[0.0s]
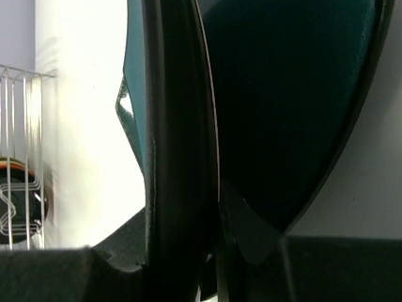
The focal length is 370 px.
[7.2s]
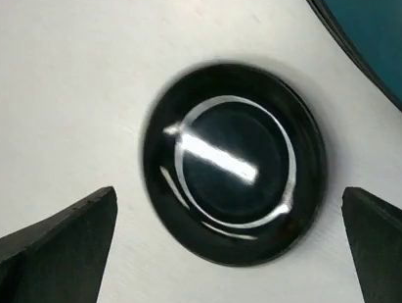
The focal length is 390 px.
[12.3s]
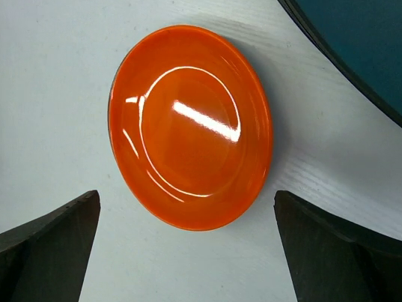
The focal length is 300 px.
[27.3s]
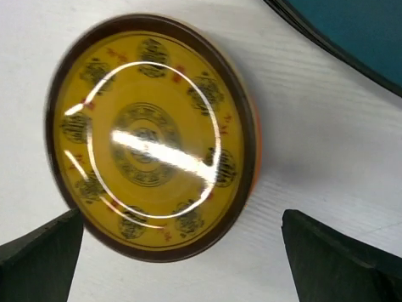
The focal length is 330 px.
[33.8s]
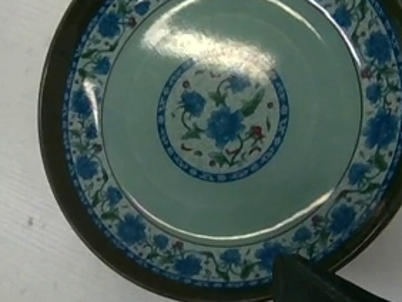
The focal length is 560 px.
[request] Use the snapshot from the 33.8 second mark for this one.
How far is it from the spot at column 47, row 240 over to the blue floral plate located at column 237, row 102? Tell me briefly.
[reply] Around 12.7 cm.
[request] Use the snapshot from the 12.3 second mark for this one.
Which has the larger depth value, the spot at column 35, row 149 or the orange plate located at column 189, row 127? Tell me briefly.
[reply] The spot at column 35, row 149 is the farther one.
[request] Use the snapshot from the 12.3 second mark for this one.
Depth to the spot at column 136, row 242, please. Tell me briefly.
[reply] It's 30.2 cm away.
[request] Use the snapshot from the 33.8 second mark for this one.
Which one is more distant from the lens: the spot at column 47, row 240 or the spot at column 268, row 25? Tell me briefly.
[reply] My answer is the spot at column 47, row 240.
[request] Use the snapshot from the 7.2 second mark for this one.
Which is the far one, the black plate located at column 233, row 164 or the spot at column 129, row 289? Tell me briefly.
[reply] It would be the spot at column 129, row 289.
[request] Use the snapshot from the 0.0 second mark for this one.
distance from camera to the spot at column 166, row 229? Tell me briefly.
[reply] Approximately 9.0 cm.
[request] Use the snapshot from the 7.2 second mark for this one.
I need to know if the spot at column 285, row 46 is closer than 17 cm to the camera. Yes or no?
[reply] No
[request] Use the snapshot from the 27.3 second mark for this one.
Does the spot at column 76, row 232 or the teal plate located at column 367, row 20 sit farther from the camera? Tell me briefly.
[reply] Probably the teal plate located at column 367, row 20.
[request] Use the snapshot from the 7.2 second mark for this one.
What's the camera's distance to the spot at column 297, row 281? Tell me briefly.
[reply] Somewhere near 28.1 cm.
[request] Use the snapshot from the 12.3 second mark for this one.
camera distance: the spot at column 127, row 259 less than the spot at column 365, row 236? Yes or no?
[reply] No
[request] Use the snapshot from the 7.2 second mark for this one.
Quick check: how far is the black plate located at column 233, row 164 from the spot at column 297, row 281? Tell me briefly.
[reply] Approximately 9.8 cm.
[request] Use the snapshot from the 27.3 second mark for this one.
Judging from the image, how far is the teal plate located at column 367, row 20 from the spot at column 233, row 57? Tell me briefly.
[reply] 7.7 cm or so.
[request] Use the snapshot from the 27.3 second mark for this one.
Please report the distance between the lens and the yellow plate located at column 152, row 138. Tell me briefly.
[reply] I'd say 21.1 cm.
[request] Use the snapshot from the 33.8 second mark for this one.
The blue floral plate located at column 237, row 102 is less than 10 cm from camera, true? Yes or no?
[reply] No
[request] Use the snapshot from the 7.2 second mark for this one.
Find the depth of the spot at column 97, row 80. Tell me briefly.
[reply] Looks like 35.2 cm.
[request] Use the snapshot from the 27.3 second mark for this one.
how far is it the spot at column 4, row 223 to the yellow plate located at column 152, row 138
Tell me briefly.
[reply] Best guess: 20.4 cm.
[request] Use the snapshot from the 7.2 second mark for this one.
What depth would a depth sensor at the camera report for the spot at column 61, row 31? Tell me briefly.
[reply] Around 36.6 cm.
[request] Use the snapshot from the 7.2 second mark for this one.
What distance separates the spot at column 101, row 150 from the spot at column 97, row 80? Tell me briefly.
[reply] 6.3 cm
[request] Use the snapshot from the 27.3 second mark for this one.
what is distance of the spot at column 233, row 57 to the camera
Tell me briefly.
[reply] Close to 21.6 cm.
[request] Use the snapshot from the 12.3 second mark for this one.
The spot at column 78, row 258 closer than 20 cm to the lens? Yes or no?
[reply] Yes
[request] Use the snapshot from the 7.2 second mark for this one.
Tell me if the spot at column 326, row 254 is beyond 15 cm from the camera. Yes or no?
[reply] Yes
